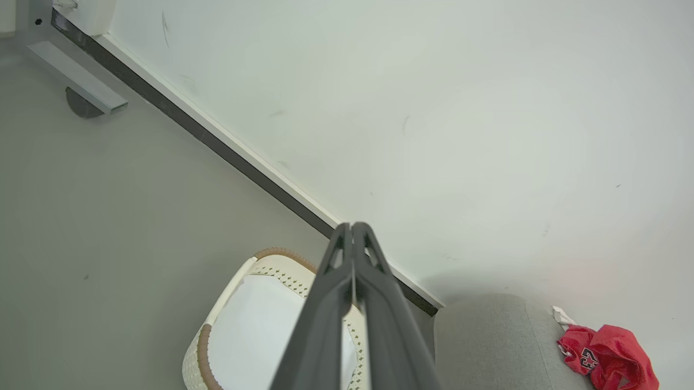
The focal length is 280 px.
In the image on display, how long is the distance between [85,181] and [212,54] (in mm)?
331

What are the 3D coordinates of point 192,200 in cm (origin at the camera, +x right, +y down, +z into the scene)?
(-31.9, 1.2, 57.5)

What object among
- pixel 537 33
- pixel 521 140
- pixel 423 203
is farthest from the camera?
pixel 423 203

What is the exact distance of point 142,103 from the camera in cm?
62.6

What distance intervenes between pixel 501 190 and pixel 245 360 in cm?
60.4

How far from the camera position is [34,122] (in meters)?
0.454

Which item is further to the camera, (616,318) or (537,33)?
(616,318)

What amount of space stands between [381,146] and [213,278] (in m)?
0.428

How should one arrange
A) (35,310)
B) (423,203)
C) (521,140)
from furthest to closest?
(423,203) → (521,140) → (35,310)

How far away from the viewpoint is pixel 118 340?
0.370 metres

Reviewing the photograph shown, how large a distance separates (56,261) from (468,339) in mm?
758

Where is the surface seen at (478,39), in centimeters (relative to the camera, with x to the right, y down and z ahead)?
(22.2, -26.3, 48.0)

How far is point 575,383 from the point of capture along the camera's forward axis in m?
0.476

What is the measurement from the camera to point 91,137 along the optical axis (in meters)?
0.506

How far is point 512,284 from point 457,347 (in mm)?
289

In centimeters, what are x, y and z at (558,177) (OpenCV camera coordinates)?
(44.7, -3.8, 58.4)

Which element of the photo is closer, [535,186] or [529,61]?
[529,61]

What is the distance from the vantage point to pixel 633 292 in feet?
2.334

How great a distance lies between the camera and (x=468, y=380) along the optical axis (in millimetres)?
539

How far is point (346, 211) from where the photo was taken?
0.733m

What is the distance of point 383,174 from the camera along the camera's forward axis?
0.653 m

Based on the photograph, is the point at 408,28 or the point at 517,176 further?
the point at 517,176

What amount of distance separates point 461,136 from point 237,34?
1.576 feet
